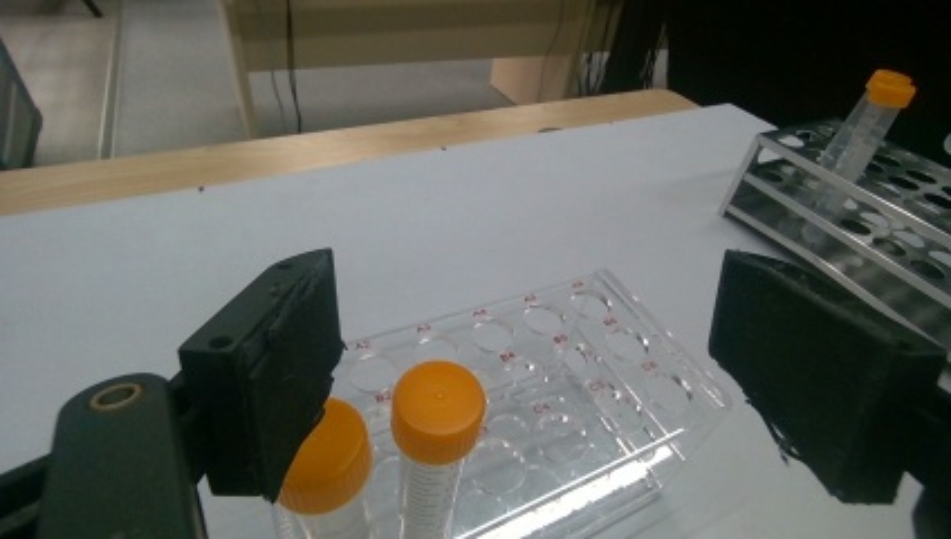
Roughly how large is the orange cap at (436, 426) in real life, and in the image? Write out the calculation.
Actual span ~ 2.2 cm
Endpoints: (434, 464), (442, 361)
Span in pixels = sqrt((442 - 434)**2 + (464 - 361)**2) = 103 px
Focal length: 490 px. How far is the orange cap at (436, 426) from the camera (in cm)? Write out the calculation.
Distance from the camera = focal length * actual span / span in pixels = 490 * 2.2 / 103 = 10.5 cm
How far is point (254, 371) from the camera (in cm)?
6.7
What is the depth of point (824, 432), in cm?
7.5
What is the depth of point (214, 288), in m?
0.286
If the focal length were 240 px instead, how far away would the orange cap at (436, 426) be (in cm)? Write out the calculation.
Distance from the camera = focal length * actual span / span in pixels = 240 * 2.2 / 103 = 5.1 cm
